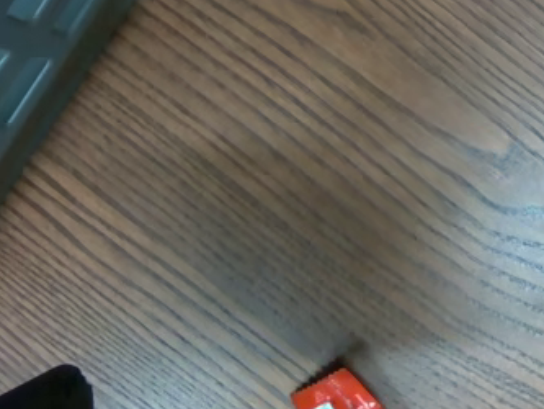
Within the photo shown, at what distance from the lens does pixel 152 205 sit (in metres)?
0.237

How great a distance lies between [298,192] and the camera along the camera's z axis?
223 millimetres

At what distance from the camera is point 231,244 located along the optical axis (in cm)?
23.1

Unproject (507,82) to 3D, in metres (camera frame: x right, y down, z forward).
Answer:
(0.095, -0.049, 0.202)

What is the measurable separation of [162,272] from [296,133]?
0.083m

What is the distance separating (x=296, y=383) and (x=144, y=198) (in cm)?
10.2

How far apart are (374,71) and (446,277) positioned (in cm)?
9.0

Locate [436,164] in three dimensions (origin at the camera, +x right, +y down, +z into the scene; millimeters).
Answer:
(68, -16, 210)

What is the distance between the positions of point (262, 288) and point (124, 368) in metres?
0.071

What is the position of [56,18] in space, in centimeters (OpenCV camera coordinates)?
(-6.9, -6.0, 18.7)

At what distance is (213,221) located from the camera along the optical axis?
23.2 cm

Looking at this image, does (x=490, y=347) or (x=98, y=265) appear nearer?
(x=490, y=347)

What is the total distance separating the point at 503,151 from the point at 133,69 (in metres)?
0.157

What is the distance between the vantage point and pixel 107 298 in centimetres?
24.4

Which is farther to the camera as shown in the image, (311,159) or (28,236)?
(28,236)

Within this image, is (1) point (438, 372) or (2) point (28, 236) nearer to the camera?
(1) point (438, 372)

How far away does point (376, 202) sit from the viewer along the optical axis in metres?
0.217

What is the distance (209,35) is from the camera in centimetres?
22.6

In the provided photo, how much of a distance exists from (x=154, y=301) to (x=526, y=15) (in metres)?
0.196

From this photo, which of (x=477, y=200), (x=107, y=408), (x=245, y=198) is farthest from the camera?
(x=107, y=408)

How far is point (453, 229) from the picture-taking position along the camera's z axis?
0.692 feet

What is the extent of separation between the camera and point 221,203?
9.07 inches

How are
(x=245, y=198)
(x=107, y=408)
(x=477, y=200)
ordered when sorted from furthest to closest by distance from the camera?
(x=107, y=408) → (x=245, y=198) → (x=477, y=200)
